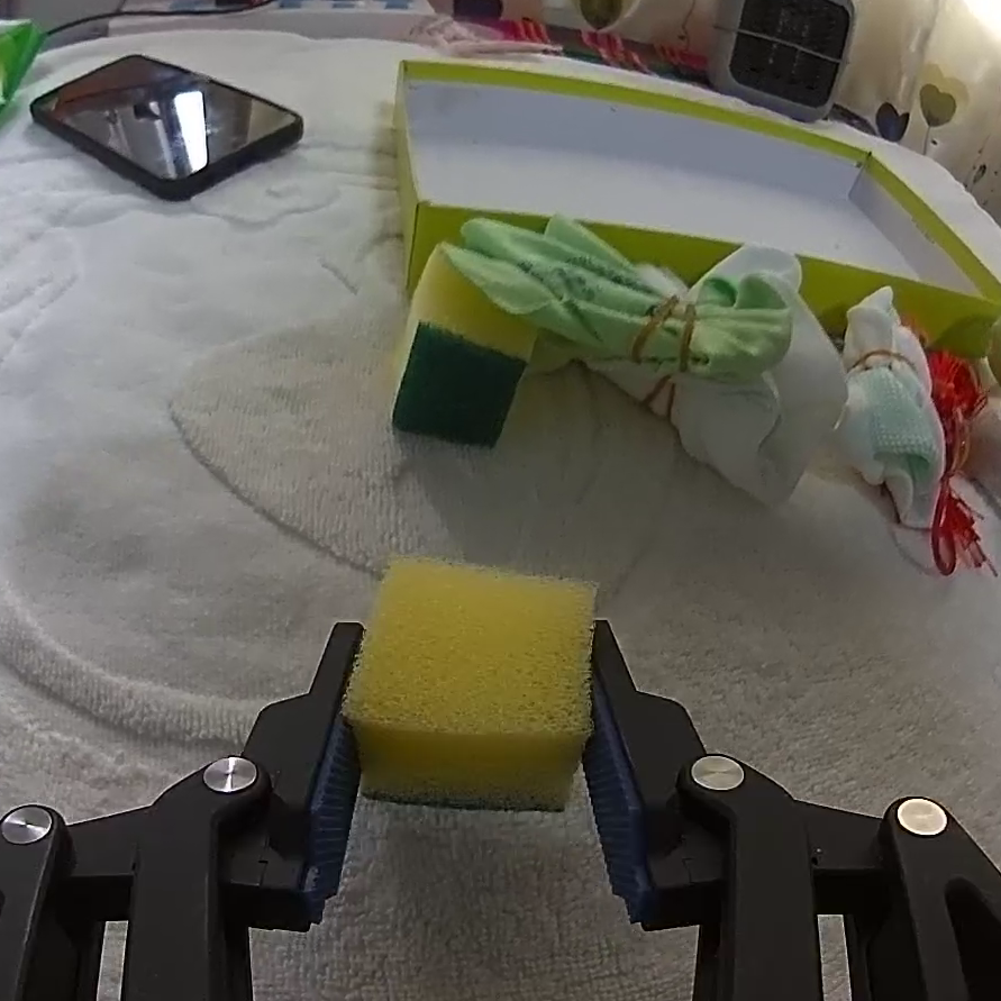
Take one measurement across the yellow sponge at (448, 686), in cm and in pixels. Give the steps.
True size ≈ 3.5 cm
Edge pixels: (352, 672), (591, 707)
Size in the image = sqrt((591 - 352)^2 + (707 - 672)^2) = 242 px
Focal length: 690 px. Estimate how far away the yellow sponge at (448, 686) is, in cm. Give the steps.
Depth = focal length * true size / size in the image = 690 * 3.5 / 242 = 10.0 cm
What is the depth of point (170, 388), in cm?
17.9
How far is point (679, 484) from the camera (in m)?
0.182
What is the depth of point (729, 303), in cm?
16.9
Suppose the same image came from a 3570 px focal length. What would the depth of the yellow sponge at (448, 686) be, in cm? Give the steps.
Depth = focal length * true size / size in the image = 3570 * 3.5 / 242 = 51.6 cm
